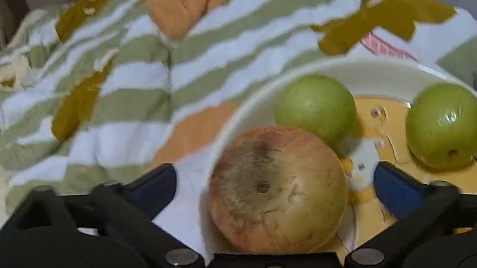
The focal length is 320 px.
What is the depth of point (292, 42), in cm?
51.5
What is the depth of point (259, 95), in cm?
22.3
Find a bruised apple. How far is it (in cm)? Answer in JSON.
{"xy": [276, 194], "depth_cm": 13.9}
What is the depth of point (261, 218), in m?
0.135
